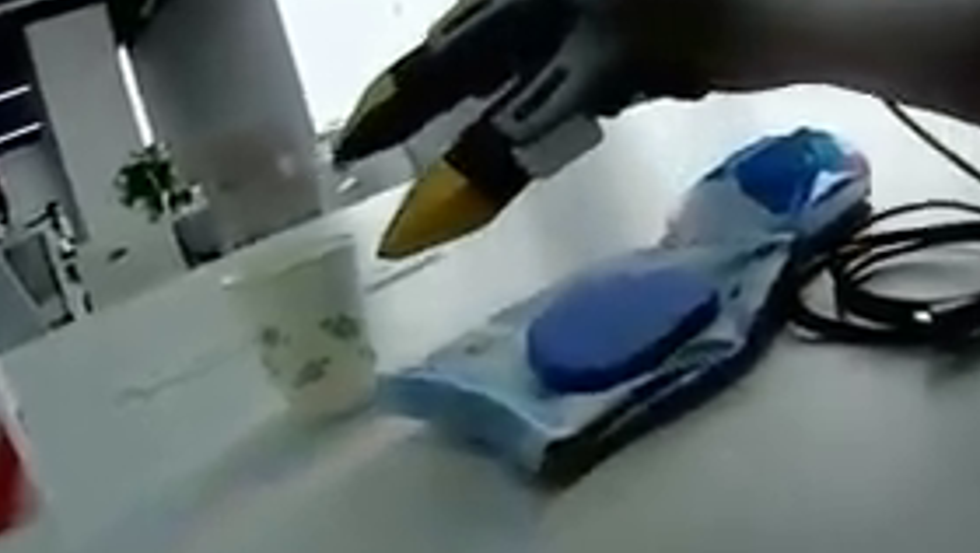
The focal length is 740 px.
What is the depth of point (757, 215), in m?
0.401
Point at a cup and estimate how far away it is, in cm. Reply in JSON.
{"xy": [295, 299], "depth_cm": 34.3}
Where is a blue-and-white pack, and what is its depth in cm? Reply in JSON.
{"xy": [631, 341], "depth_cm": 31.7}
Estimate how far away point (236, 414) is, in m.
0.422
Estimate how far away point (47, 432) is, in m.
0.494
